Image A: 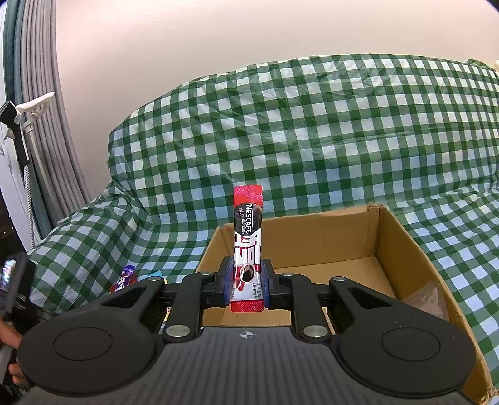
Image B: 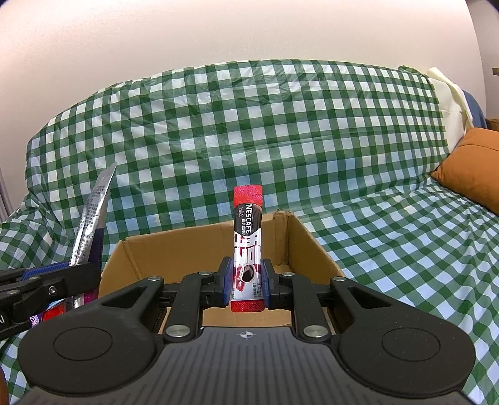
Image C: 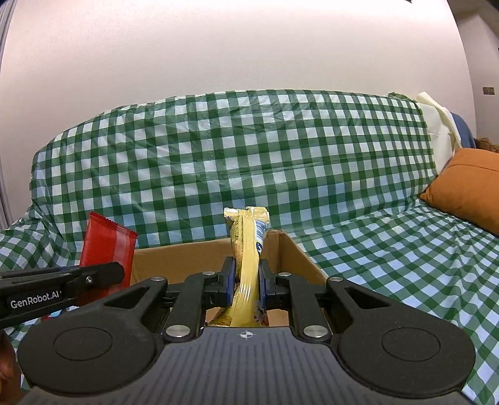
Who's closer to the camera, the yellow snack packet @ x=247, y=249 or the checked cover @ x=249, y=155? the yellow snack packet
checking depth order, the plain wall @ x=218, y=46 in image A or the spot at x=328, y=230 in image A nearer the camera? the spot at x=328, y=230 in image A
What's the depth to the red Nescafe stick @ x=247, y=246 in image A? 13.7 centimetres
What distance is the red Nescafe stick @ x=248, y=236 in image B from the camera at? 14.2 centimetres
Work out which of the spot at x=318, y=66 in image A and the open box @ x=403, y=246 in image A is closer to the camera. the open box @ x=403, y=246 in image A
